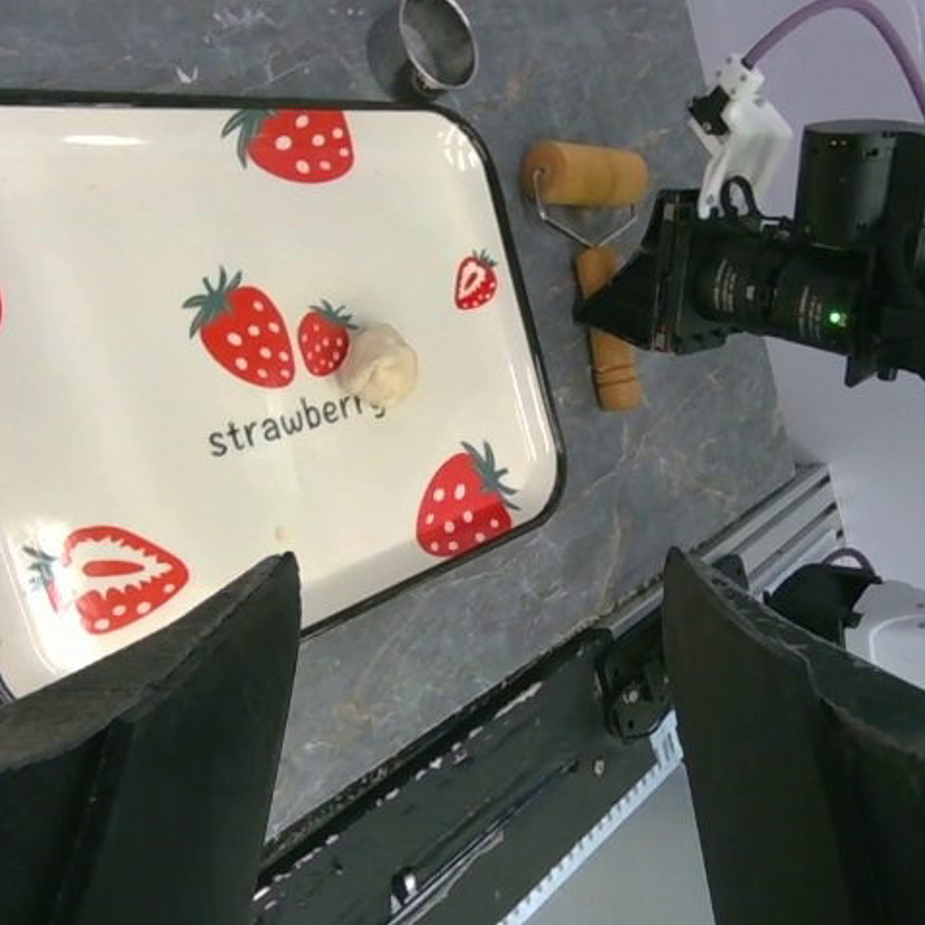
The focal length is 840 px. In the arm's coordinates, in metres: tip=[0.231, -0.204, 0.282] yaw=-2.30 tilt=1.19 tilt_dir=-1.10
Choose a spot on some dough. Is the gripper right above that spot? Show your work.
Dough: at (380, 364)
Going straight down, the gripper lands at: (47, 586)
Offset right in the image ≈ 0.143 m
Offset up in the image ≈ 0.116 m
Image right, in the arm's axes = (cos(yaw), sin(yaw)) = (cos(-2.30), sin(-2.30)) = (-0.666, -0.746)
Image up, in the arm's axes = (-sin(yaw), cos(yaw)) = (0.746, -0.666)
Move = offset right × image right + offset up × image up = 0.143 × (-0.666, -0.746) + 0.116 × (0.746, -0.666) = (-0.009, -0.184) m
Target = tip + move = (0.231, -0.204) + (-0.009, -0.184) = (0.222, -0.388) m
Distance to move = √((-0.009)² + (-0.184)²) = 0.184 m
Lined up (within 0.02 m)? 0.184 ≥ 0.02, so no
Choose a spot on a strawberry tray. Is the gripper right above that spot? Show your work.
Strawberry tray: at (119, 256)
Going straight down, the gripper lands at: (47, 586)
Offset right in the image ≈ 0.018 m
Offset up in the image ≈ 0.148 m
Image right, in the arm's axes = (cos(yaw), sin(yaw)) = (cos(-2.30), sin(-2.30)) = (-0.666, -0.746)
Image up, in the arm's axes = (-sin(yaw), cos(yaw)) = (0.746, -0.666)
Move = offset right × image right + offset up × image up = 0.018 × (-0.666, -0.746) + 0.148 × (0.746, -0.666) = (0.098, -0.112) m
Target = tip + move = (0.231, -0.204) + (0.098, -0.112) = (0.329, -0.316) m
Distance to move = √(0.098² + (-0.112)²) = 0.149 m
Lined up (within 0.02 m)? 0.149 ≥ 0.02, so no
